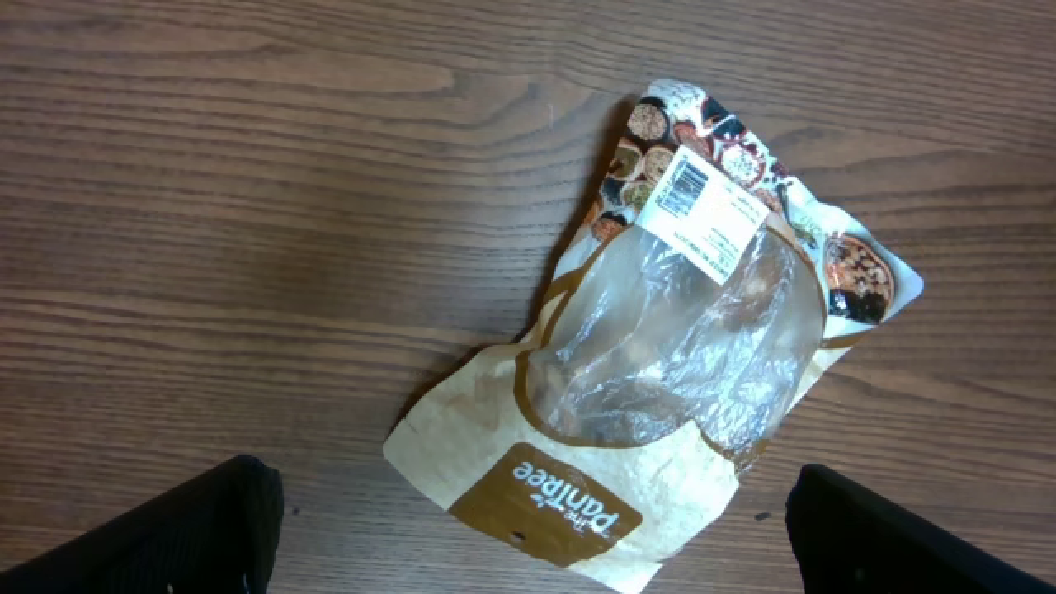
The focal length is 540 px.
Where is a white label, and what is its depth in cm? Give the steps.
Location: (702, 213)
Endpoints: (659, 183), (746, 246)
Size in the image = √((746 - 659)² + (246 - 183)²) = 107 px
True size ≈ 4.4 cm
Depth = focal length × true size / size in the image = 540 × 4.4 / 107 = 22.2 cm
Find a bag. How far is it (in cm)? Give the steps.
Location: (581, 444)
Endpoints: (487, 533), (794, 179)
Size in the image = √((794 - 487)² + (533 - 179)²) = 469 px
True size ≈ 21.1 cm
Depth = focal length × true size / size in the image = 540 × 21.1 / 469 = 24.3 cm
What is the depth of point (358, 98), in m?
0.248
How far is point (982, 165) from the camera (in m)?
0.282
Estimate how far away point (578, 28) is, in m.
0.256
